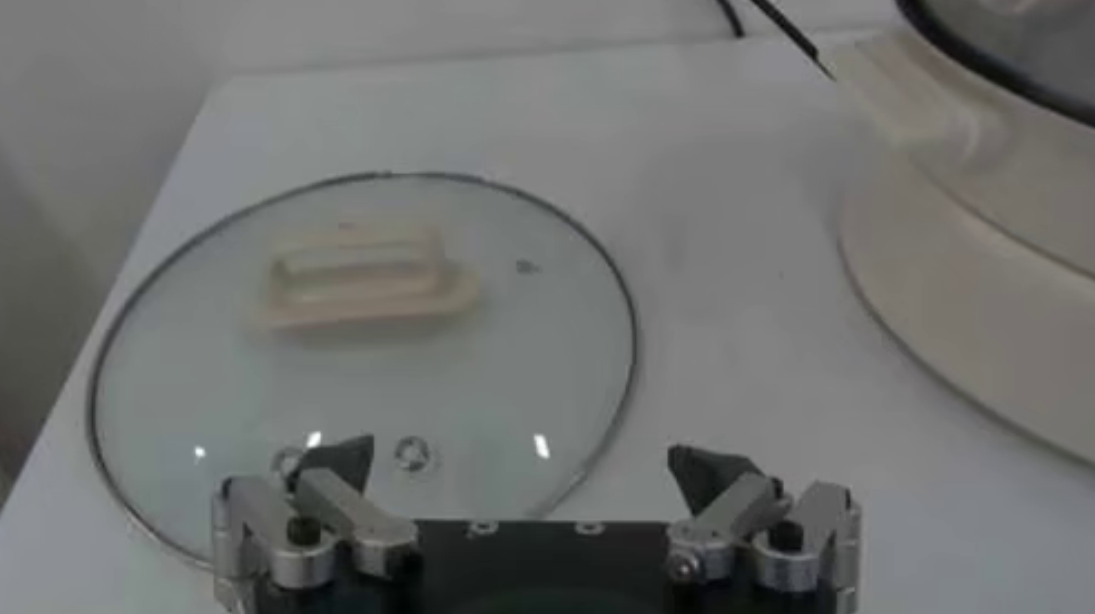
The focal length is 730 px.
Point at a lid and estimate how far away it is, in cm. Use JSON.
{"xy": [399, 308], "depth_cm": 36.2}
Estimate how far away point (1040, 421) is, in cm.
31.7
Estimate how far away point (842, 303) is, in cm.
40.0
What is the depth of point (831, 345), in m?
0.379
